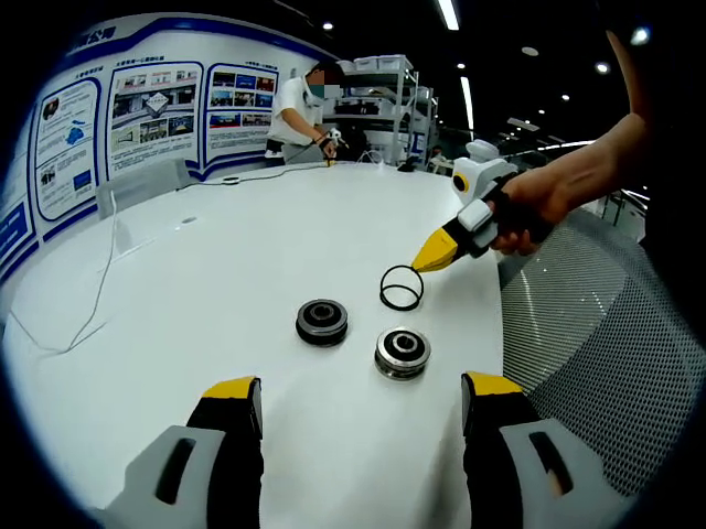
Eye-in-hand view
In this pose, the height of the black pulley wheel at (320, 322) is 2.2 centimetres.
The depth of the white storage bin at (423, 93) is 263.6 centimetres.
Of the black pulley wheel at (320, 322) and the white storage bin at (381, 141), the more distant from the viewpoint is the white storage bin.
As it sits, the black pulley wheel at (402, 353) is 2.1 centimetres tall.
